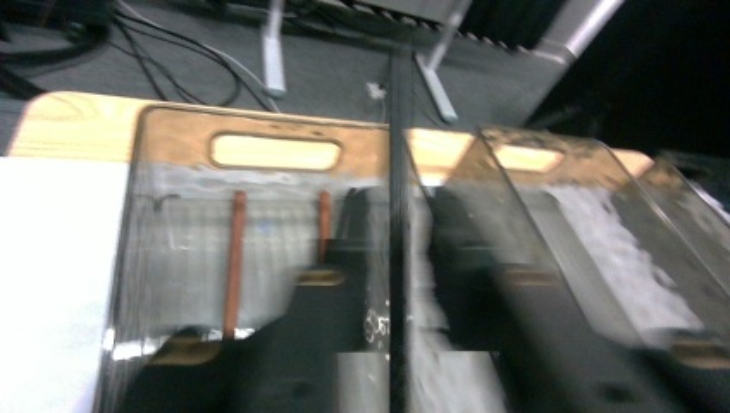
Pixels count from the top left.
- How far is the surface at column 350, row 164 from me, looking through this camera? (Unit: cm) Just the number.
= 26.9
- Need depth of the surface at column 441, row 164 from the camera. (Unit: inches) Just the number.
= 15.5
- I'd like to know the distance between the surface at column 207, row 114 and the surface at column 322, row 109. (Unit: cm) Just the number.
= 118.8
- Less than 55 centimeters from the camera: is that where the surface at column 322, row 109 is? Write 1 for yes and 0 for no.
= 0
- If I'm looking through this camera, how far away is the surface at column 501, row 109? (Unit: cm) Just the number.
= 179.2
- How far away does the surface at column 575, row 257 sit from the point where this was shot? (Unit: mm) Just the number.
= 353
